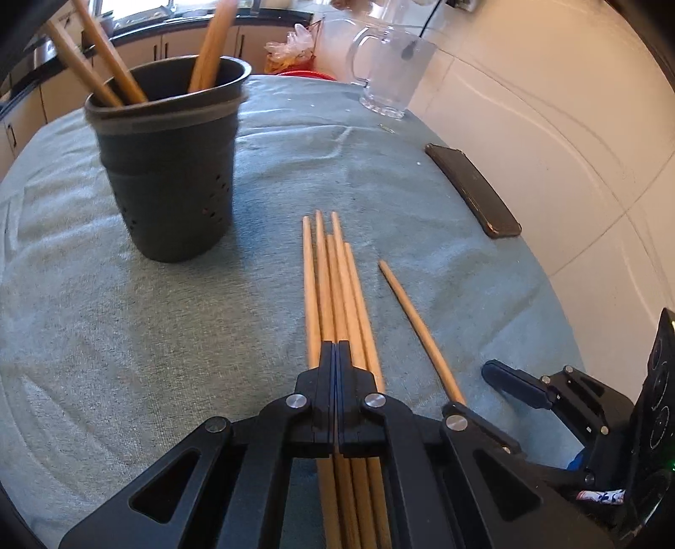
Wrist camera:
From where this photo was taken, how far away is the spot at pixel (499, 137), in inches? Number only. 13.9
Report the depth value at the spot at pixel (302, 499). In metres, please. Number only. 0.092
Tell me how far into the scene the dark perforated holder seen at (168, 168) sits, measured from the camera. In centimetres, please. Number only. 8.4
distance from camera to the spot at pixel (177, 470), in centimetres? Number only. 4.7
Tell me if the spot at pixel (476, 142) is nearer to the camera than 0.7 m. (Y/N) Y
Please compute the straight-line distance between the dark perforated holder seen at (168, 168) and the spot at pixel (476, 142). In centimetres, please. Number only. 52.2
